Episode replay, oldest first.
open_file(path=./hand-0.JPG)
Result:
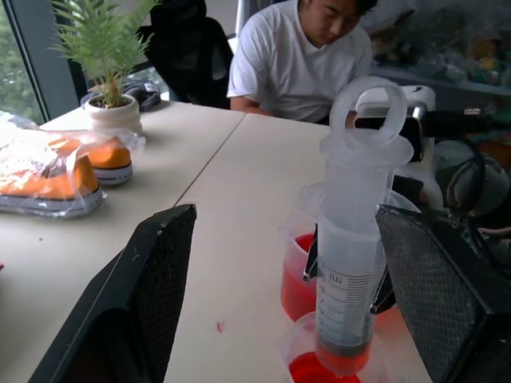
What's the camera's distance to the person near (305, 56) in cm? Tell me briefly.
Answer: Approximately 97.4cm.
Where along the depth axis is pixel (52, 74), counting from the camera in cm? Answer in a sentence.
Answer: It's roughly 91.6cm from the lens.
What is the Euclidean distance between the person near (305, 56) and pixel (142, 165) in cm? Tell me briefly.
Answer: Just about 68.1cm.
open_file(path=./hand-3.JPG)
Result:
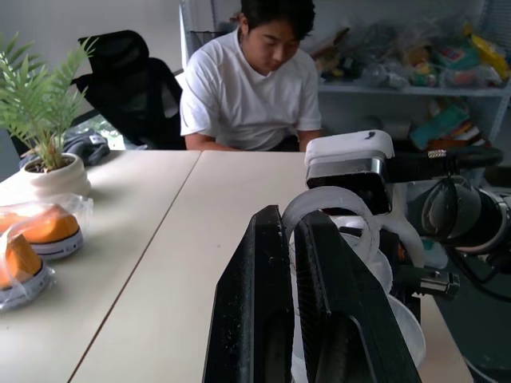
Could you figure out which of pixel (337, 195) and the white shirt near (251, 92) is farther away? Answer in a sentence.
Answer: That's the white shirt near (251, 92).
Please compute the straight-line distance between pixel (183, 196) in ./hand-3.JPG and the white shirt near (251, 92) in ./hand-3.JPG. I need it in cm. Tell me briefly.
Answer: 54.6cm or so.
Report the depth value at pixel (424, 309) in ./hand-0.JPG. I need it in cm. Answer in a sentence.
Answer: Pixel (424, 309) in ./hand-0.JPG sits about 7.2cm away.
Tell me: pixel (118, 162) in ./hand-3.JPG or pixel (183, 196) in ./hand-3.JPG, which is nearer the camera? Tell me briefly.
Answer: Pixel (183, 196) in ./hand-3.JPG, it seems.
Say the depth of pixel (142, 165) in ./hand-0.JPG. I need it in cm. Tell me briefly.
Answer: 52.9cm or so.
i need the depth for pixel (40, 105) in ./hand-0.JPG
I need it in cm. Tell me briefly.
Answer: 100.9cm or so.
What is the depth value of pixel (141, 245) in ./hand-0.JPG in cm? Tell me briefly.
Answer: Around 7.0cm.
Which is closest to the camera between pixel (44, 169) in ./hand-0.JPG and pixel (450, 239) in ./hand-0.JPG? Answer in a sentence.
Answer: Pretty sure it's pixel (450, 239) in ./hand-0.JPG.
